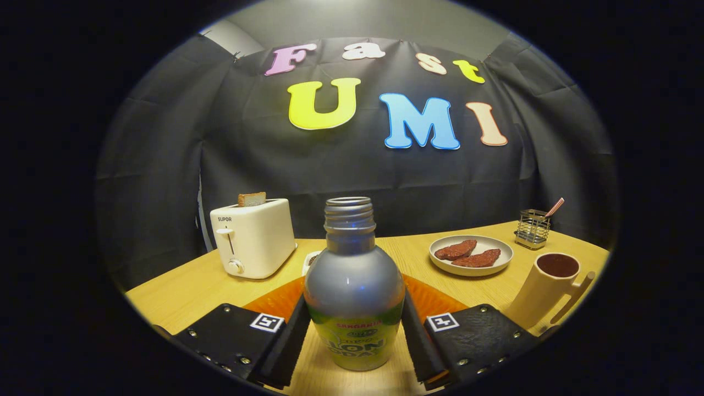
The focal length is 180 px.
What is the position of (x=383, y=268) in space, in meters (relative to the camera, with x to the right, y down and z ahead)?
(0.015, 0.042, 0.096)

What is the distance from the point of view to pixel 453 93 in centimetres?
61.3

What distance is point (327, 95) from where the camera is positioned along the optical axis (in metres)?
0.595

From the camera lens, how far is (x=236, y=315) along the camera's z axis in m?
0.060

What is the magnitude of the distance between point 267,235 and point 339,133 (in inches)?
18.64

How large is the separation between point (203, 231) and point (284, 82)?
34.85 inches

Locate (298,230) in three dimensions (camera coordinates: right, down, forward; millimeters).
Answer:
(-218, 108, 641)

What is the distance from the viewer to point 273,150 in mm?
600

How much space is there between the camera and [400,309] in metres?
0.094

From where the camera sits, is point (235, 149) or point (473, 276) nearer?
point (473, 276)

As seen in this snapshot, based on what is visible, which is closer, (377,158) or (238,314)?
(238,314)

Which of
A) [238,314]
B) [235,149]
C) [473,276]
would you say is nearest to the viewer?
[238,314]

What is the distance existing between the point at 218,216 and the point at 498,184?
39.03 inches

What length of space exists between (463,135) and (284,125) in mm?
735

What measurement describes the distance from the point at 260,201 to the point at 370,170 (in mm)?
384

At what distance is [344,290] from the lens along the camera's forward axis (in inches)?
3.32

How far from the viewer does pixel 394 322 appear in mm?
92

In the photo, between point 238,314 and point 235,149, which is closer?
point 238,314

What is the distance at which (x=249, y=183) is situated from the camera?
612 mm

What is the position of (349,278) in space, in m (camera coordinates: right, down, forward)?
(-0.004, 0.044, 0.088)

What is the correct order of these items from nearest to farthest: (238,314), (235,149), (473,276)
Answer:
(238,314) < (473,276) < (235,149)

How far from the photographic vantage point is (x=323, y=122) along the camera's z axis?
1.953 ft

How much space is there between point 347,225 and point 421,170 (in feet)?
1.995
